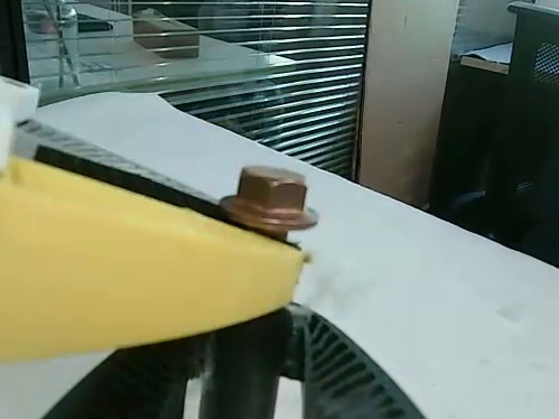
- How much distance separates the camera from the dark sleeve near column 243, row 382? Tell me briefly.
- I'd say 4.6 inches.
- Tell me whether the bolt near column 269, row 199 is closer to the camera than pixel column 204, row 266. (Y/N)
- N
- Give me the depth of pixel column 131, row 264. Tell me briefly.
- The camera is 2.6 inches from pixel column 131, row 264.
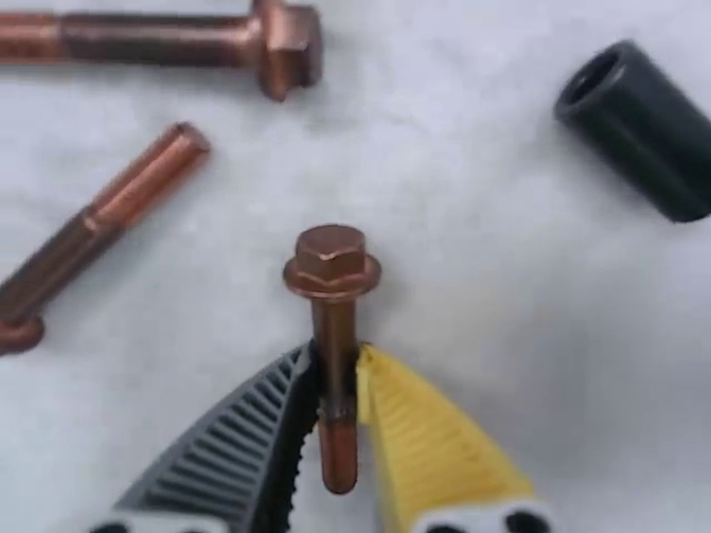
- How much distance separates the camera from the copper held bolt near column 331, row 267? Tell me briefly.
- I'd say 3.9 inches.
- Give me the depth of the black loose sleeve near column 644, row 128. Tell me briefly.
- The camera is 3.6 inches from the black loose sleeve near column 644, row 128.
